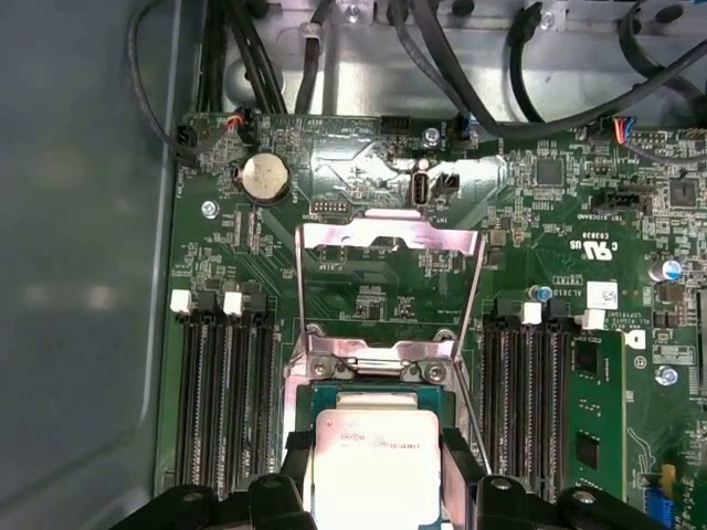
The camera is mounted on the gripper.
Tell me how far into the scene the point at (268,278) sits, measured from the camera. The point at (268,278) sits about 0.186 meters away.
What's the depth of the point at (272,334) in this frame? I'd estimate 0.182 meters.
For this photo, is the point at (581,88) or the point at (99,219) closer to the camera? It's the point at (99,219).
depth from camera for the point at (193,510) The depth is 0.095 meters.
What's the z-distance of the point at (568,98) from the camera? Somewhere near 0.206 meters.
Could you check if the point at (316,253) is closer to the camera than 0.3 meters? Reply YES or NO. YES
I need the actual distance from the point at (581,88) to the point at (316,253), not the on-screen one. My estimate is 0.149 meters.
